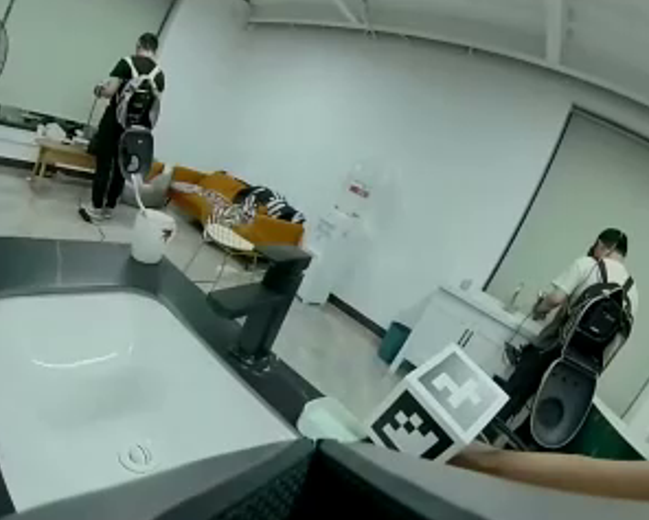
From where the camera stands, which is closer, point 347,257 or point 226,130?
point 347,257

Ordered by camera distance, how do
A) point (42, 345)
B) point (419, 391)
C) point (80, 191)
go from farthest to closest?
1. point (80, 191)
2. point (42, 345)
3. point (419, 391)

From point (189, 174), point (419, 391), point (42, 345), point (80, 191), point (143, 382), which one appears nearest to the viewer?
point (419, 391)

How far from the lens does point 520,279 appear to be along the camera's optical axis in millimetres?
2479

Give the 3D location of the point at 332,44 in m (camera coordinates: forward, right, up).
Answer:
(3.376, 0.105, 2.409)

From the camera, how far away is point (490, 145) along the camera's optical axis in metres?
2.596

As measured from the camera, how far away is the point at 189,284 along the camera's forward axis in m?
0.615

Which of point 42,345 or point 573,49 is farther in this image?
point 573,49

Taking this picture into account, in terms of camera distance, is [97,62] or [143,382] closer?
[143,382]

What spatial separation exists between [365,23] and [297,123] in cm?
127.1

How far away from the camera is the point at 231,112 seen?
4.094 meters

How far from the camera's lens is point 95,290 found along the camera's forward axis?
0.462m

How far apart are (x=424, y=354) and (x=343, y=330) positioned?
74.2cm

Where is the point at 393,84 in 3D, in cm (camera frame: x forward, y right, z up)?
(301.3, 67.7, 170.8)

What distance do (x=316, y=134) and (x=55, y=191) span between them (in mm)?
2721

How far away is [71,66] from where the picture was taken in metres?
2.879

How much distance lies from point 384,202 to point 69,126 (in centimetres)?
369.7

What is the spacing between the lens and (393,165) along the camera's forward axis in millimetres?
2995

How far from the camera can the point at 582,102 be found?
7.280 feet

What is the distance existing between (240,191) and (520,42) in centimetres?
294.6

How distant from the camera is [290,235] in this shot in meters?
3.339

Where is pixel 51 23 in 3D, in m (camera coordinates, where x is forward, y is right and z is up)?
(2.485, -2.864, 2.608)

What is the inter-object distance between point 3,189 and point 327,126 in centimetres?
318.8
